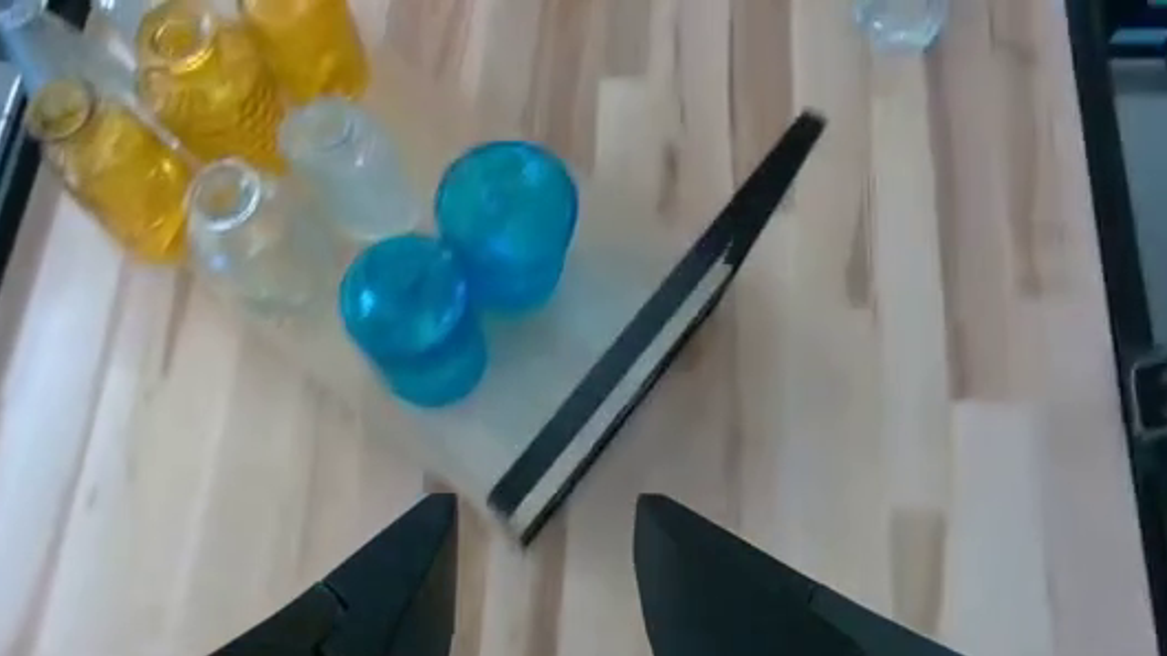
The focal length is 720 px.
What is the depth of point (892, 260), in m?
0.449
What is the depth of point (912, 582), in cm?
39.5
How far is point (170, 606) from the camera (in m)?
0.425
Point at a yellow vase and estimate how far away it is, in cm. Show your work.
Position in the image: (126, 175)
Opposite edges: (83, 204), (154, 132)
Span in the image = sqrt((154 - 83)^2 + (204 - 132)^2) = 101 px
Physical span ≈ 5.3 cm
Distance = focal length * physical span / span in the image = 720 * 5.3 / 101 = 37.8 cm
